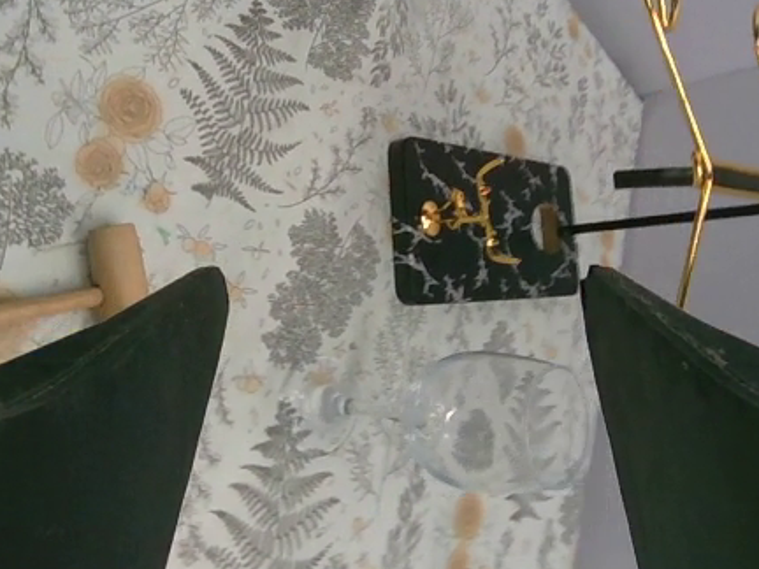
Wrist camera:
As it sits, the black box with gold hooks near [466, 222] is two centimetres tall.
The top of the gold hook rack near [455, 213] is two centimetres above the table.
